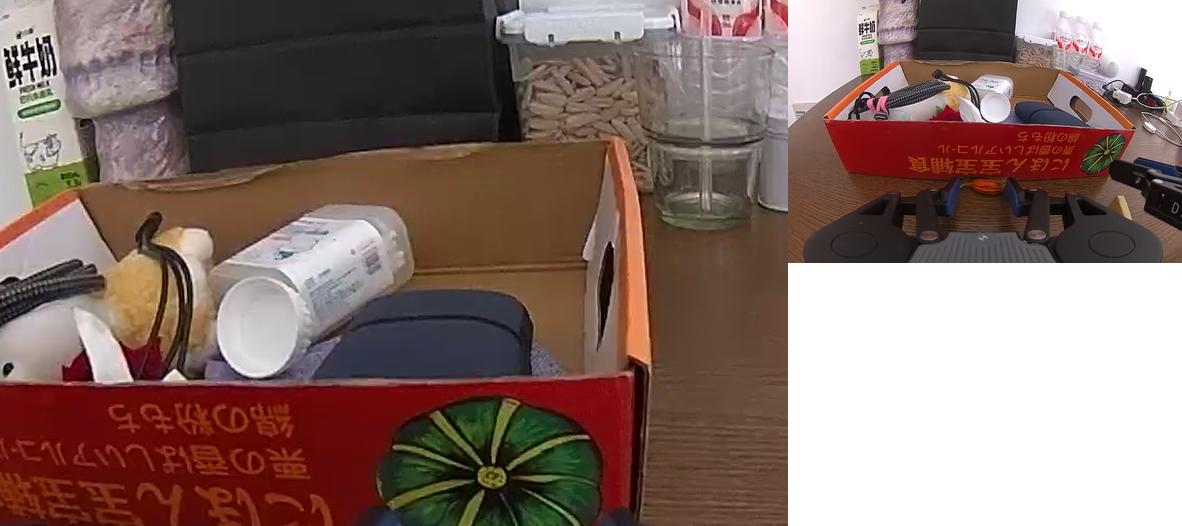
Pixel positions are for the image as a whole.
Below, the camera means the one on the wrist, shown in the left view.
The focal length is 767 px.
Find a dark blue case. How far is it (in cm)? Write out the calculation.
Pixel: (426, 336)
Edges: (339, 334), (533, 334)
Span in pixels = 533 - 339 = 194 px
Actual span ≈ 7.0 cm
Depth = focal length · actual span / span in pixels = 767 · 7.0 / 194 = 27.7 cm
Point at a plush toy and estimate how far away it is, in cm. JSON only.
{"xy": [152, 274], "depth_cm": 30.5}
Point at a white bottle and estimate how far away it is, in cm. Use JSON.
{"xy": [304, 278], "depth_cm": 32.9}
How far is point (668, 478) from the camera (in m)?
0.253
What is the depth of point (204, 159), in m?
0.565
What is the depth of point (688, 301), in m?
0.368
